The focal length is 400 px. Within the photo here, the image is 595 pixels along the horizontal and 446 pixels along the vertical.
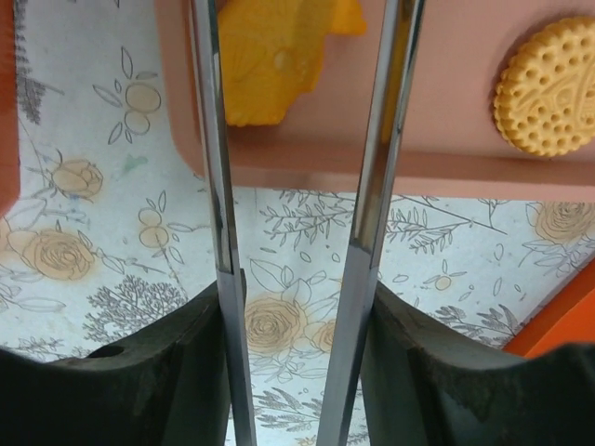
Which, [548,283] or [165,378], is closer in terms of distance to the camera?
[165,378]

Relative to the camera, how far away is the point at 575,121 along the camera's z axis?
0.149 m

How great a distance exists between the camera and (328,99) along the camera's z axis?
0.480 feet

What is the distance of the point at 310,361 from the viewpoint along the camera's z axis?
0.234 m

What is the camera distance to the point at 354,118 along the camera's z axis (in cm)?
15.1

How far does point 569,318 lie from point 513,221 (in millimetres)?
89

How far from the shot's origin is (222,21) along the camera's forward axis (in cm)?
11.6

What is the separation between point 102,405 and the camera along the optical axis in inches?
1.92

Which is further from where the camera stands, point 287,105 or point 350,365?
point 287,105

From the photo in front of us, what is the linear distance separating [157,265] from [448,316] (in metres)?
0.163

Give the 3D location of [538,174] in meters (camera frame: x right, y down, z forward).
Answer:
(0.095, -0.019, 0.157)

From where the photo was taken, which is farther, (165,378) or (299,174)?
(299,174)

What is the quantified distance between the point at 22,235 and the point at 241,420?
0.125m

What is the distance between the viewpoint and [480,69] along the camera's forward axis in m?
0.147

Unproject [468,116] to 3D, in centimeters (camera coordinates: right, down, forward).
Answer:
(6.6, -4.1, 15.6)

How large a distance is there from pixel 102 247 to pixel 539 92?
18.7 centimetres

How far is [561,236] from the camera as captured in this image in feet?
0.707

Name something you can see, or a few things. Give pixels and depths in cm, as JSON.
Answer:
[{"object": "odd-shaped orange cookie", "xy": [272, 55], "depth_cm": 12.0}]
